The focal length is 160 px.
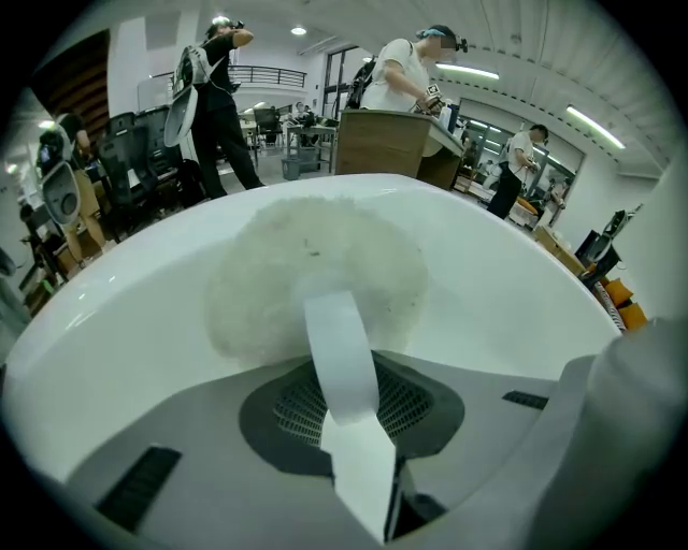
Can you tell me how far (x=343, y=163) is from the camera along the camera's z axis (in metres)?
0.745

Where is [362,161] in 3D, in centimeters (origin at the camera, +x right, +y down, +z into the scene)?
(8.5, -55.3, 68.5)

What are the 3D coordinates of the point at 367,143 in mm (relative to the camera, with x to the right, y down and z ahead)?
(102, -616, 625)

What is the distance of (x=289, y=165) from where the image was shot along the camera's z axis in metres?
1.942

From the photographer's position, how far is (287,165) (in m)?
1.953

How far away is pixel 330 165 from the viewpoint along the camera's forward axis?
8.569 ft

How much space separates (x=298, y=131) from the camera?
1.828m

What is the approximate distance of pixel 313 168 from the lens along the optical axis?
2658 millimetres

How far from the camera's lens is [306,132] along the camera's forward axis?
1869mm

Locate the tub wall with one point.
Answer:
(515,290)

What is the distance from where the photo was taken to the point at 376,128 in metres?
0.561
